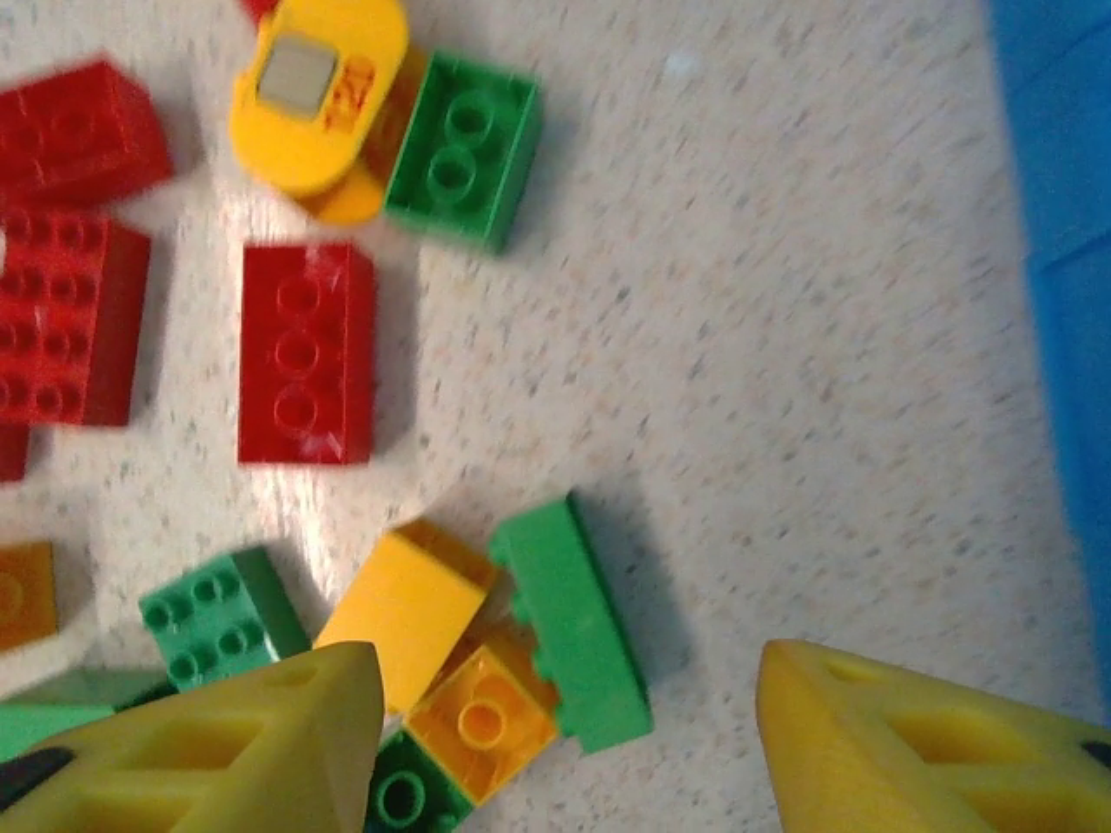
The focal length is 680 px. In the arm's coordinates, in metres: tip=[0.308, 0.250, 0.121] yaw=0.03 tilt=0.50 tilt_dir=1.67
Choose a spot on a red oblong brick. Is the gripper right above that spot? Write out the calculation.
Red oblong brick: at (308, 353)
Spot straight below the gripper: (579, 571)
Error right in the image ≈ -0.076 m
Error up in the image ≈ 0.059 m
Image right, in the arm's axes = (cos(yaw), sin(yaw)) = (cos(0.03), sin(0.03)) = (1.000, 0.030)
Image up, in the arm's axes = (-sin(yaw), cos(yaw)) = (-0.030, 1.000)
Move = error right * image right + error up * image up = -0.076 * (1.000, 0.030) + 0.059 * (-0.030, 1.000) = (-0.078, 0.057) m
New position = tip + move = (0.308, 0.250) + (-0.078, 0.057) = (0.230, 0.307) m
Length of the move = sqrt((-0.078)^2 + 0.057^2) = 0.097 m
Lined up (within 0.02 m)? 0.097 >= 0.02, so no
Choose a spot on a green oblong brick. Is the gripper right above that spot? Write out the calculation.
Green oblong brick: at (573, 618)
Spot straight below the gripper: (579, 571)
Error right in the image ≈ -0.001 m
Error up in the image ≈ -0.011 m
Image right, in the arm's axes = (cos(yaw), sin(yaw)) = (cos(0.03), sin(0.03)) = (1.000, 0.030)
Image up, in the arm's axes = (-sin(yaw), cos(yaw)) = (-0.030, 1.000)
Move = error right * image right + error up * image up = -0.001 * (1.000, 0.030) + (-0.011) * (-0.030, 1.000) = (-0.001, -0.011) m
New position = tip + move = (0.308, 0.250) + (-0.001, -0.011) = (0.307, 0.239) m
Length of the move = sqrt((-0.001)^2 + (-0.011)^2) = 0.011 m
Lined up (within 0.02 m)? 0.011 < 0.02, so yes
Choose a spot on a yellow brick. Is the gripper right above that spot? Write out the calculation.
Yellow brick: at (403, 615)
Spot straight below the gripper: (579, 571)
Error right in the image ≈ -0.045 m
Error up in the image ≈ -0.011 m
Image right, in the arm's axes = (cos(yaw), sin(yaw)) = (cos(0.03), sin(0.03)) = (1.000, 0.030)
Image up, in the arm's axes = (-sin(yaw), cos(yaw)) = (-0.030, 1.000)
Move = error right * image right + error up * image up = -0.045 * (1.000, 0.030) + (-0.011) * (-0.030, 1.000) = (-0.045, -0.012) m
New position = tip + move = (0.308, 0.250) + (-0.045, -0.012) = (0.263, 0.238) m
Length of the move = sqrt((-0.045)^2 + (-0.012)^2) = 0.047 m
Lined up (within 0.02 m)? 0.047 >= 0.02, so no
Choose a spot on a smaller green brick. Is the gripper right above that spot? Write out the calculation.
Smaller green brick: at (464, 146)
Spot straight below the gripper: (579, 571)
Error right in the image ≈ -0.031 m
Error up in the image ≈ 0.115 m
Image right, in the arm's axes = (cos(yaw), sin(yaw)) = (cos(0.03), sin(0.03)) = (1.000, 0.030)
Image up, in the arm's axes = (-sin(yaw), cos(yaw)) = (-0.030, 1.000)
Move = error right * image right + error up * image up = -0.031 * (1.000, 0.030) + 0.115 * (-0.030, 1.000) = (-0.034, 0.114) m
New position = tip + move = (0.308, 0.250) + (-0.034, 0.114) = (0.274, 0.364) m
Length of the move = sqrt((-0.034)^2 + 0.114^2) = 0.119 m
Lined up (within 0.02 m)? 0.119 >= 0.02, so no
